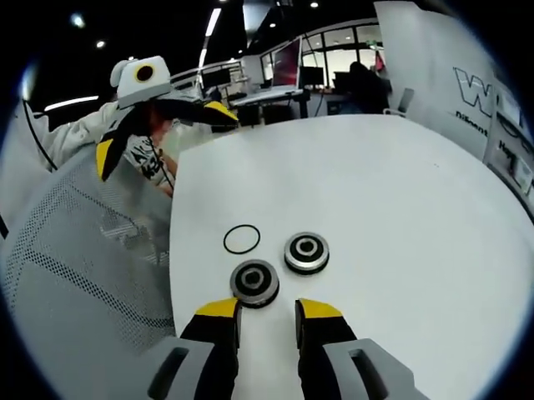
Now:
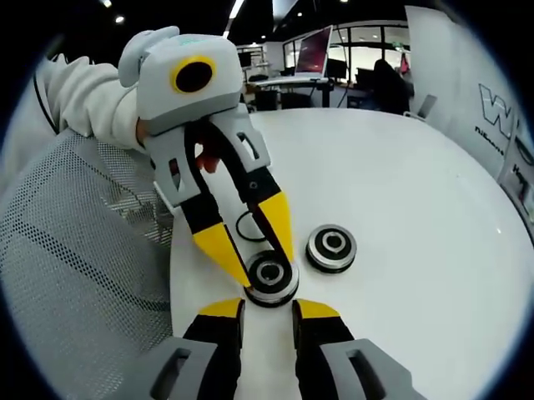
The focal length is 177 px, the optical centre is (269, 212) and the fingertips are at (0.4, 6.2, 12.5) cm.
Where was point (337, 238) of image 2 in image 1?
[309, 243]
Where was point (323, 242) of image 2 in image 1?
[297, 249]
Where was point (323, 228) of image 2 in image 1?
[297, 236]
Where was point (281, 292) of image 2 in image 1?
[264, 294]
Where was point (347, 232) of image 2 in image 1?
[319, 237]
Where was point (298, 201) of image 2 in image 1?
[276, 213]
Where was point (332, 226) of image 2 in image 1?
[305, 233]
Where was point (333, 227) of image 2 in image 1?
[306, 234]
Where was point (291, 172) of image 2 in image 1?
[269, 184]
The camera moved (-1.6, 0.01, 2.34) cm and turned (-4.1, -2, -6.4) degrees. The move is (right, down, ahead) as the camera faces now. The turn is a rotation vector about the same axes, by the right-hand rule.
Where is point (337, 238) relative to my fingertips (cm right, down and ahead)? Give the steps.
Same point in image 1: (309, 243)
Lens distortion: too large to triangulate
Estimated depth ≈ 13.5 cm
Right of the camera ≈ 5.6 cm
Down from the camera ≈ 2.1 cm
From the fingertips = (right, down, depth) - fingertips = (5.6, 2.1, 13.5) - (0.4, 6.2, 12.5) = (5.2, -4.1, 1.0) cm
If I closed now, would that point be between the fingertips? no
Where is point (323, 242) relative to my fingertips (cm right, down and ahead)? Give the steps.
Same point in image 1: (297, 249)
Lens distortion: too large to triangulate
Estimated depth ≈ 13.2 cm
Right of the camera ≈ 4.2 cm
Down from the camera ≈ 2.4 cm
From the fingertips = (right, down, depth) - fingertips = (4.2, 2.4, 13.2) - (0.4, 6.2, 12.5) = (3.8, -3.8, 0.7) cm
If I closed now, would that point be between the fingertips? no
